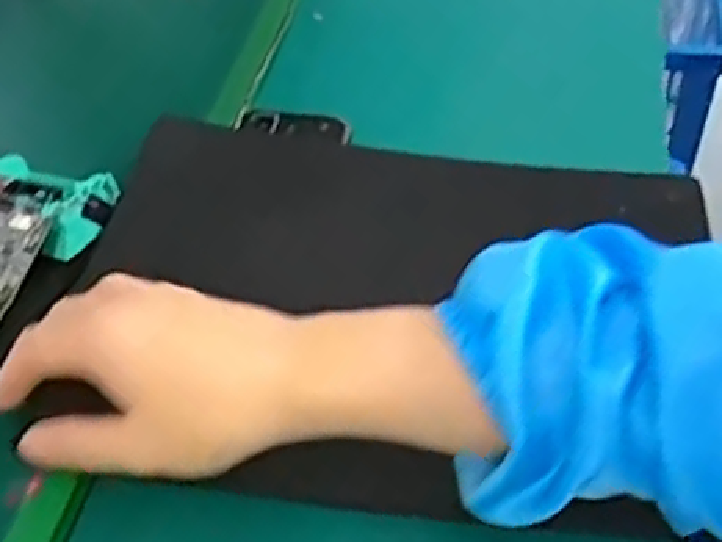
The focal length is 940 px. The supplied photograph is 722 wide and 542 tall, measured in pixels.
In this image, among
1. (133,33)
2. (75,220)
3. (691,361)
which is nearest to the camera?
(691,361)

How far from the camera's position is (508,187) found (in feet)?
1.88

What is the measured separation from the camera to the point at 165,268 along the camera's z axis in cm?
54.8

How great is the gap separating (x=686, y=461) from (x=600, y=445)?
31 millimetres

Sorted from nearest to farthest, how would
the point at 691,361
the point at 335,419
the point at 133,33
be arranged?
the point at 691,361, the point at 335,419, the point at 133,33

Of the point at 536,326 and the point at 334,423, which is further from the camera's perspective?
the point at 334,423

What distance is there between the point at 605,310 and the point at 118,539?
0.25 m

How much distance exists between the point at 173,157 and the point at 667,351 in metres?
0.33

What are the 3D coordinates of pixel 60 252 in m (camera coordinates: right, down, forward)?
(-0.164, -0.010, 0.516)

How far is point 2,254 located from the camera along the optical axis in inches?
19.24

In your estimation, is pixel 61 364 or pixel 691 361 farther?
pixel 61 364

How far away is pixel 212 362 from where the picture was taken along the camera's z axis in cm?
37.2

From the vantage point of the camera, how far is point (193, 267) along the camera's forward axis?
0.55 m

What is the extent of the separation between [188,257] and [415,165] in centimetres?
14.9

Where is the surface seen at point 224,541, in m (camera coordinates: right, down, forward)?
(-0.065, 0.129, 0.451)

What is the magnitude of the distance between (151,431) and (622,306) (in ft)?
0.63

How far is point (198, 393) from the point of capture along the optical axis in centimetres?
37.2

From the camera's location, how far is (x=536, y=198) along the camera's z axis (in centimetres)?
56.6

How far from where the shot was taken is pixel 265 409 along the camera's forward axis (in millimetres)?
368

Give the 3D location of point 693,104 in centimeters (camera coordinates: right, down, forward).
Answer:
(48.2, -24.2, 134.4)

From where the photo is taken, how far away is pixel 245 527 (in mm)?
454

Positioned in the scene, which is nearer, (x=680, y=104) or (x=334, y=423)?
(x=334, y=423)

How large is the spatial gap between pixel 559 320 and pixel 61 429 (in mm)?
217
